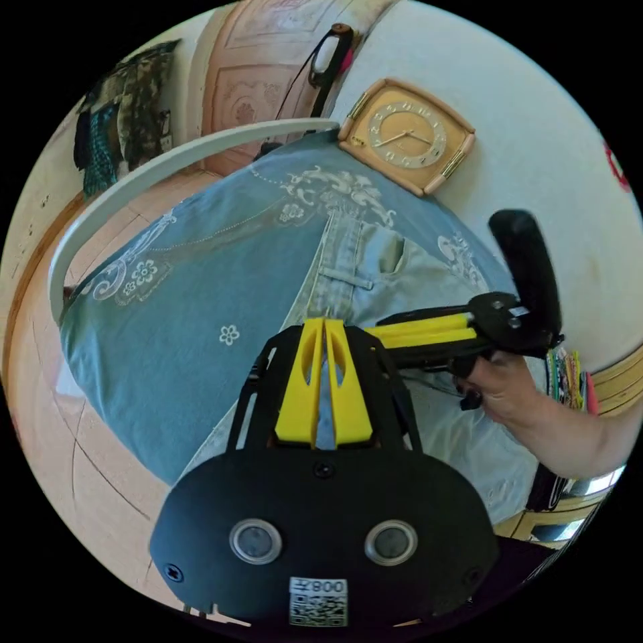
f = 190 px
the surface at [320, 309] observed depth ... 0.268 m
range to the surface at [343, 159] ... 0.509 m
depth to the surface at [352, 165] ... 0.510 m
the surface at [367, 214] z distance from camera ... 0.412 m
